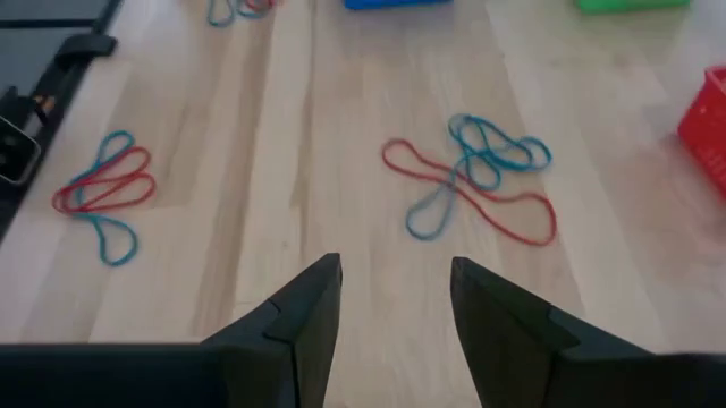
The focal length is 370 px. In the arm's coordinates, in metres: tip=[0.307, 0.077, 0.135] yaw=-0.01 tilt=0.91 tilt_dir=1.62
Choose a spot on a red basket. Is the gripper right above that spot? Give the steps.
Red basket: at (701, 129)
Going straight down, the gripper lands at: (399, 352)
Offset right in the image ≈ 0.242 m
Offset up in the image ≈ 0.158 m
Image right, in the arm's axes = (cos(yaw), sin(yaw)) = (cos(-0.01), sin(-0.01)) = (1.000, -0.010)
Image up, in the arm's axes = (-sin(yaw), cos(yaw)) = (0.010, 1.000)
Move = offset right · image right + offset up · image up = 0.242 · (1.000, -0.010) + 0.158 · (0.010, 1.000) = (0.244, 0.156) m
New position = tip + move = (0.307, 0.077) + (0.244, 0.156) = (0.551, 0.233) m
Distance to move = √(0.244² + 0.156²) = 0.290 m
Lined up (within 0.02 m)? 0.290 ≥ 0.02, so no
